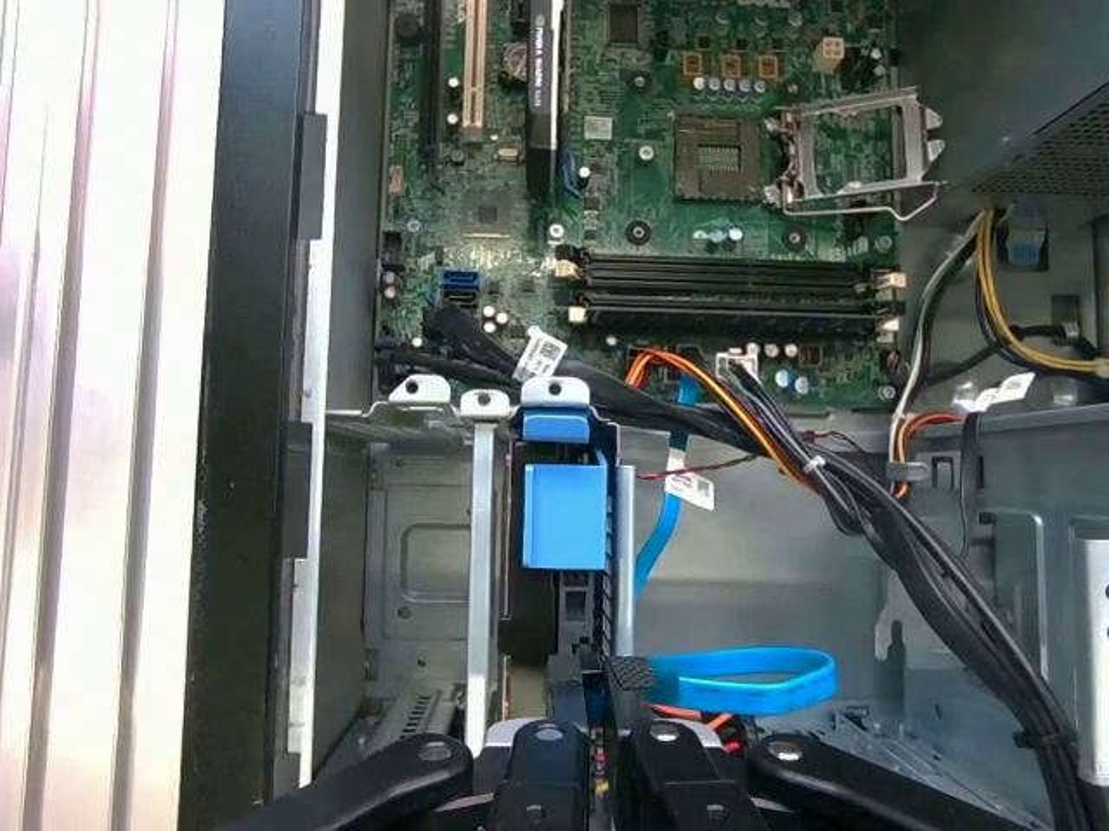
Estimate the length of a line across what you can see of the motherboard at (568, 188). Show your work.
True size: about 23.6 cm
Edge pixels: (387, 178), (889, 207)
Size in pixels = sqrt((889 - 387)^2 + (207 - 178)^2) = 503 px
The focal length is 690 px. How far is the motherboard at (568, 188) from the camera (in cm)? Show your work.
Distance = focal length * true size / size in pixels = 690 * 23.6 / 503 = 32.4 cm
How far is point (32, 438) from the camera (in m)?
0.32
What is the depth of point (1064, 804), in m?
0.19
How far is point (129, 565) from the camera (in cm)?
32.0
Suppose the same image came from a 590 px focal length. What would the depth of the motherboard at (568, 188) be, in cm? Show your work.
Distance = focal length * true size / size in pixels = 590 * 23.6 / 503 = 27.7 cm
